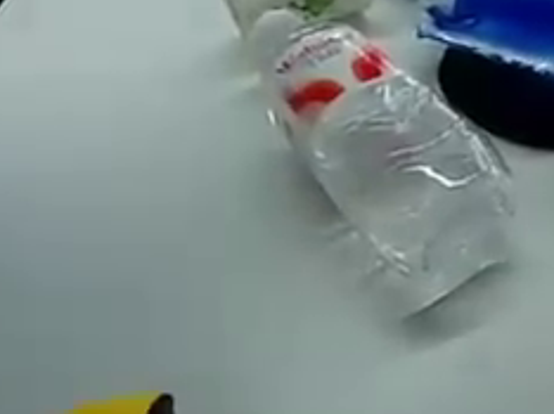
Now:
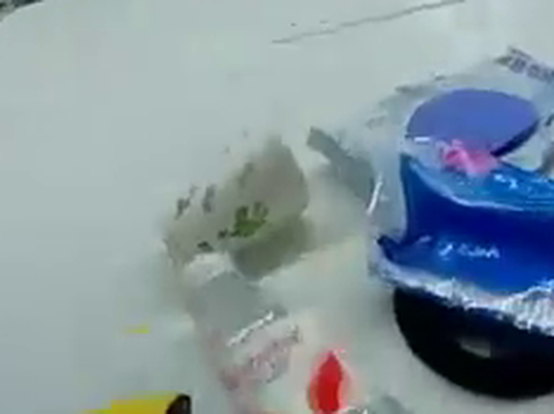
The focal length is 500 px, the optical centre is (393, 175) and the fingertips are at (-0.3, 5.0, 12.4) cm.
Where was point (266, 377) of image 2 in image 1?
[318, 58]
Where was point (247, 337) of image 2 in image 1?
[303, 37]
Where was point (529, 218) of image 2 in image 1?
out of view
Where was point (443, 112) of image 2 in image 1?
out of view
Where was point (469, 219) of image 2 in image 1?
[510, 4]
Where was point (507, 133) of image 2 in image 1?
out of view
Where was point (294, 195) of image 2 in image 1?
out of view
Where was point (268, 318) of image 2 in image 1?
[327, 30]
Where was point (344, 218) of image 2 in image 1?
[401, 18]
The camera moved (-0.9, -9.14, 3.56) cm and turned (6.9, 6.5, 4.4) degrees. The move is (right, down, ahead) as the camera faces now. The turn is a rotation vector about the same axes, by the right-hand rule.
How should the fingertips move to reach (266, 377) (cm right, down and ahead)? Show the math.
Same point in image 1: (318, 58)
Lens distortion: too large to triangulate
Depth by eye ≈ 16.6 cm
Right of the camera ≈ -4.6 cm
Down from the camera ≈ 7.3 cm
Offset = (right, down, depth) - fingertips = (-4.6, 7.3, 16.6) - (-0.3, 5.0, 12.4) = (-4.3, 2.3, 4.2) cm
Is that point where the fingertips would close? no
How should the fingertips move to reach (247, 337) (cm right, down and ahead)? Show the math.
Same point in image 1: (303, 37)
Lens distortion: significant, but it mostly cancels in the depth
Without the rotation = (303, 37) rotated by (-6.9, -6.5, -4.4) degrees = (238, 107)
Shift in y = 107 - 337 = -230 px
Pixels from centre = 107 - 175 = -68 px
Depth = (focal length × move down - pixels from centre × move ahead) / shift = (500 × (-9.14) - (-68) × 3.56) / (-230) = (-4570 - (-242.08)) / (-230) = -4327.92 / (-230) = 18.8 cm
Right of the camera ≈ -5.9 cm
Down from the camera ≈ 6.5 cm
Offset = (right, down, depth) - fingertips = (-5.9, 6.5, 18.8) - (-0.3, 5.0, 12.4) = (-5.6, 1.5, 6.4) cm
Is that point where the fingertips would close? no
